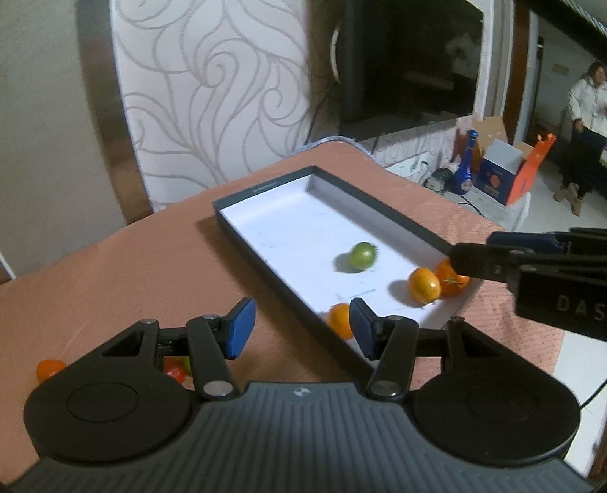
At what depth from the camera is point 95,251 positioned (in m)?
0.350

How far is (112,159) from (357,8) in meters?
0.577

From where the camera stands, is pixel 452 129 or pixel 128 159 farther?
pixel 452 129

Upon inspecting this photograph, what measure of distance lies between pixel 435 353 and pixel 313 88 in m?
0.670

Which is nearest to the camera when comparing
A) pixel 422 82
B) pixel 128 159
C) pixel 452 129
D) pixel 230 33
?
pixel 128 159

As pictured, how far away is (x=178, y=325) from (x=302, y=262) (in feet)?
0.510

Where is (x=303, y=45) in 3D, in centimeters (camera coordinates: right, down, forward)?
(0.1, -44.3, 54.0)

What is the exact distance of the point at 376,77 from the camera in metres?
0.612

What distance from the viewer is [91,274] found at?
311 mm

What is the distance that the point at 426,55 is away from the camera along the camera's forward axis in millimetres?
688

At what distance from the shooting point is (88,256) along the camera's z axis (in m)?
0.341

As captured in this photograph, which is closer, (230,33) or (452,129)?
(230,33)

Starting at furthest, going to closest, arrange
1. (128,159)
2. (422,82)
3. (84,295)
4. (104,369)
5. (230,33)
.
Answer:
(422,82), (230,33), (128,159), (84,295), (104,369)

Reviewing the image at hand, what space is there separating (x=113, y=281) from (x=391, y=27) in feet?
2.602

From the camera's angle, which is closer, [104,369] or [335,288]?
[104,369]

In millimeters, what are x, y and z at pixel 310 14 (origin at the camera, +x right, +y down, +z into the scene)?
(17, -515, 500)

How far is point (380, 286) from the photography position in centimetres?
29.3

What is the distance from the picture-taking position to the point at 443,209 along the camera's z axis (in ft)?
1.367

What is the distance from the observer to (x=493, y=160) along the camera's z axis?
1.106 m

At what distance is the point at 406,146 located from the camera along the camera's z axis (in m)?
0.997

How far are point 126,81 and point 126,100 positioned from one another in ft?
0.116

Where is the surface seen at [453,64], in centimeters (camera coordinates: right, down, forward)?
(56.7, -65.8, 80.5)

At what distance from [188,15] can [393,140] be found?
770 mm
